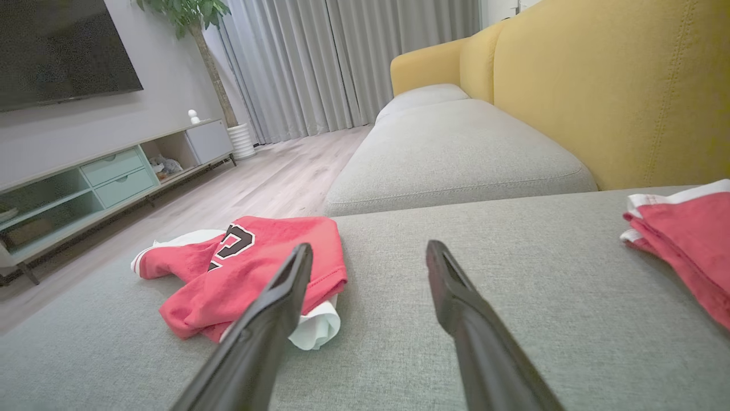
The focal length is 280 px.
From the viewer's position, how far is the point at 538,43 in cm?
79.1

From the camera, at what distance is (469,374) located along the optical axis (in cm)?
7.0

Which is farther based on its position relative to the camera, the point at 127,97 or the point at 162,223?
the point at 127,97

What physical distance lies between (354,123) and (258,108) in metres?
1.302

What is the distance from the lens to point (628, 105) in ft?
1.457

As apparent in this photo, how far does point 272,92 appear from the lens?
3606mm

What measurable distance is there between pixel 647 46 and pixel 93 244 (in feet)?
8.495

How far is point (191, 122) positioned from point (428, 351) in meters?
3.268

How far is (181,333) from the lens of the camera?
0.799ft

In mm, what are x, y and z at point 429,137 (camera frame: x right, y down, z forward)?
(173, -244, 760)

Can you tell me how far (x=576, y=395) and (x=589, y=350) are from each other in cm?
3.3

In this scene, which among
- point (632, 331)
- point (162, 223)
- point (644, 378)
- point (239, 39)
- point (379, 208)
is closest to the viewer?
point (644, 378)

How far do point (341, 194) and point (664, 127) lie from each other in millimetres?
556

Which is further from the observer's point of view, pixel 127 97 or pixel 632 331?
pixel 127 97

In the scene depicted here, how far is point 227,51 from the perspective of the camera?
3446mm

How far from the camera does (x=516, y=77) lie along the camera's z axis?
100.3 cm

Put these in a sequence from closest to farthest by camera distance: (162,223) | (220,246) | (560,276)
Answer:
(560,276) → (220,246) → (162,223)

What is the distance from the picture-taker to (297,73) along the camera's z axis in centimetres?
345.8

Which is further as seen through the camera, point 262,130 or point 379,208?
point 262,130

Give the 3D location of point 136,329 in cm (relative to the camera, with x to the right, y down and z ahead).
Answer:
(-23.7, 10.4, 28.3)

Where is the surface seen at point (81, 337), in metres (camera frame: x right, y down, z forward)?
(-0.310, 0.119, 0.294)

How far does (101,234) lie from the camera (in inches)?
74.17

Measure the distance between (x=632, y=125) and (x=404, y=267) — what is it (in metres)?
0.483
